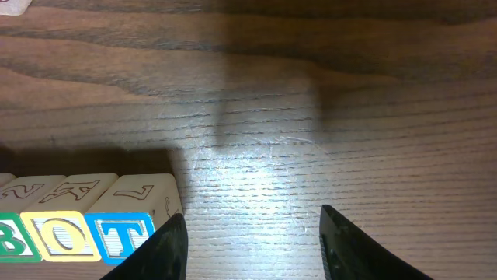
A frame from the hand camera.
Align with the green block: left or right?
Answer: left
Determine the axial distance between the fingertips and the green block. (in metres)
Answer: 0.013
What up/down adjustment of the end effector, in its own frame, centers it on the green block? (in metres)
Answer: down: 0.024
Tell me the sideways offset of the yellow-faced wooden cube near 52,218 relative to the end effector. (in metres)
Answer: left: 0.083
